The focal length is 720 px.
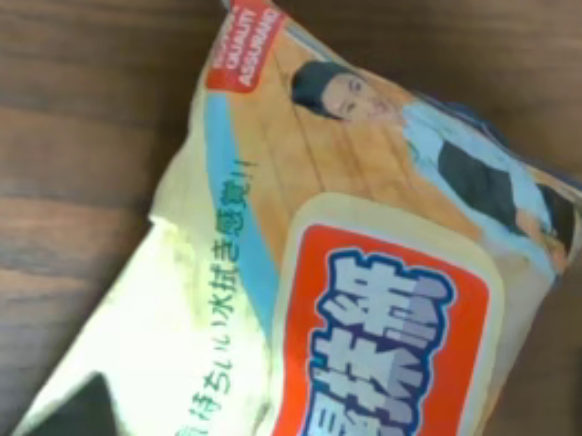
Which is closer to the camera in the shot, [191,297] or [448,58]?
[191,297]

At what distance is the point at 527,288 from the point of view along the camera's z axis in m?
0.156

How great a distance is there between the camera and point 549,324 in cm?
25.3

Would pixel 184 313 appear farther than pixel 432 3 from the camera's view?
No

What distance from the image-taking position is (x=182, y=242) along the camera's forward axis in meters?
0.179

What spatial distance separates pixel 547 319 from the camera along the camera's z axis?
0.253 meters

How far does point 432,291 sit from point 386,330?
0.012 m

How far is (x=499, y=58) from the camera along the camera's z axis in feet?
0.835

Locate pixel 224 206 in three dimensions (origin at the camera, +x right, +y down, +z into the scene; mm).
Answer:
(-15, -3, 167)

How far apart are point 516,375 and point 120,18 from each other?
175 mm

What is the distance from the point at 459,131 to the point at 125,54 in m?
0.102

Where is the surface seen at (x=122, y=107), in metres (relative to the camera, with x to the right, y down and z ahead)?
(-0.049, -0.033, 0.213)

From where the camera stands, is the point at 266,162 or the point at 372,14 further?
the point at 372,14

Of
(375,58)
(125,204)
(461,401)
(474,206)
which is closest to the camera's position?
(461,401)

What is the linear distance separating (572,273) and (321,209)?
14.2 cm

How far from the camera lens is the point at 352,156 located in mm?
159

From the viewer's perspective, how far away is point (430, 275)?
0.148 m

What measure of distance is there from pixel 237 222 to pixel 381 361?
4.5cm

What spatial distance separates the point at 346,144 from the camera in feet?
0.527

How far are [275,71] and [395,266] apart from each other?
0.056 metres

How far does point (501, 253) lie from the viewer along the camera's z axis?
15.5 cm

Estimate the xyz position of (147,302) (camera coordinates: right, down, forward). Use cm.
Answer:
(-3.6, 2.1, 18.5)

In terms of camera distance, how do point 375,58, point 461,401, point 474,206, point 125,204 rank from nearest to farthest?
point 461,401 < point 474,206 < point 125,204 < point 375,58
